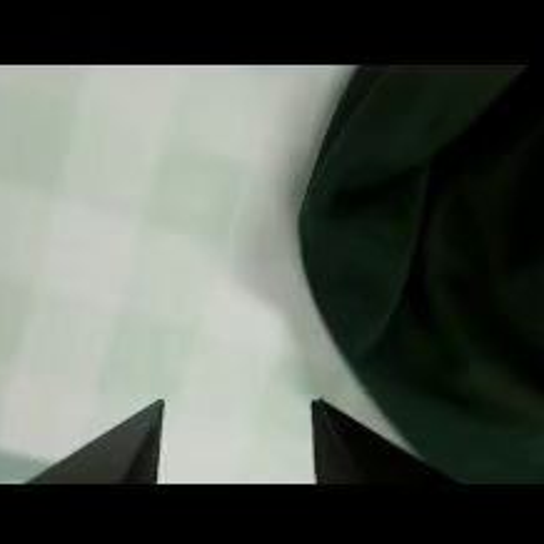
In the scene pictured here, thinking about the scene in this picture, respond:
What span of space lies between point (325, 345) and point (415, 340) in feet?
0.146

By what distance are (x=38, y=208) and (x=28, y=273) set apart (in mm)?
31

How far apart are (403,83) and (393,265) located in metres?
0.082

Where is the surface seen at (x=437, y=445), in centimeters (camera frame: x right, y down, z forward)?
(8.8, 9.2, 30.4)

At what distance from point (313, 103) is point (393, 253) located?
8.0cm

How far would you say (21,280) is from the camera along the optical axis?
0.853 ft

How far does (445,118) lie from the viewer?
0.888ft

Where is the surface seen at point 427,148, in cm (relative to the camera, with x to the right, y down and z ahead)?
(7.1, -5.6, 27.2)

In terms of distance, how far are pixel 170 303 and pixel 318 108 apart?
0.380 ft

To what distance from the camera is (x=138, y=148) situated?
0.861 feet

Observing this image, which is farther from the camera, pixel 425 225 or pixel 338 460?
pixel 425 225

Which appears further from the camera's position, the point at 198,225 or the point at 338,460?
the point at 198,225

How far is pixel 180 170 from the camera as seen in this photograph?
10.54 inches

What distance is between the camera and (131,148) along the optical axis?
262 millimetres

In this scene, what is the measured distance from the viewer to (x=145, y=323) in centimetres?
27.4

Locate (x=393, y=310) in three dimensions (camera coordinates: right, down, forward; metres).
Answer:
(0.059, 0.019, 0.284)

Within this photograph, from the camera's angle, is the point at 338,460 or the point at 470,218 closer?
the point at 338,460

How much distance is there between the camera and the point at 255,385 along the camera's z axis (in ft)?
0.952

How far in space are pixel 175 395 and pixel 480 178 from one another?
181mm

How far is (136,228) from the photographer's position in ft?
0.878

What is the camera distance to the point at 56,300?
26.4cm
